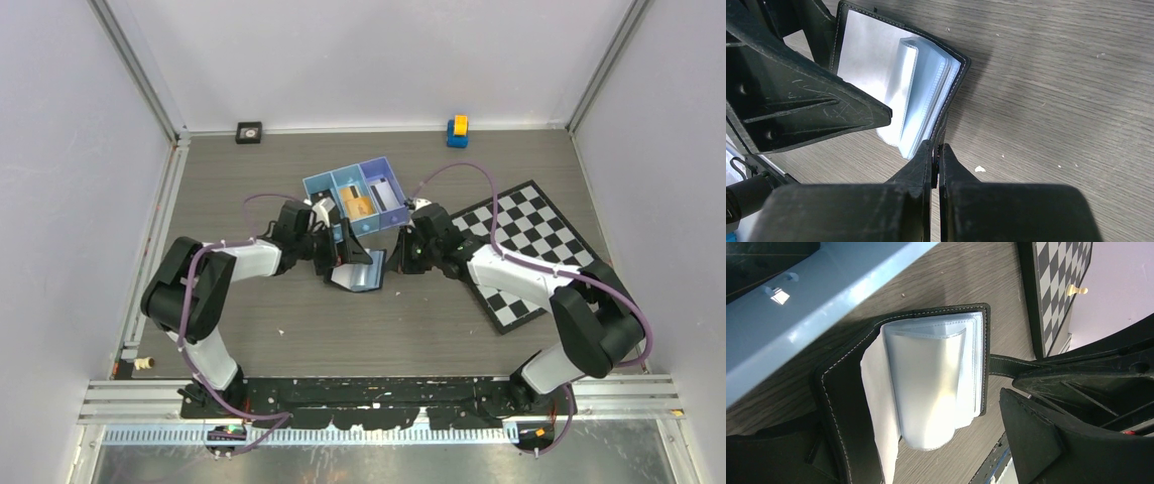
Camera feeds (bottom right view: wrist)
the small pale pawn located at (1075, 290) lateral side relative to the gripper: right
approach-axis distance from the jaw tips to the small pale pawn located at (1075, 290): 11.6in
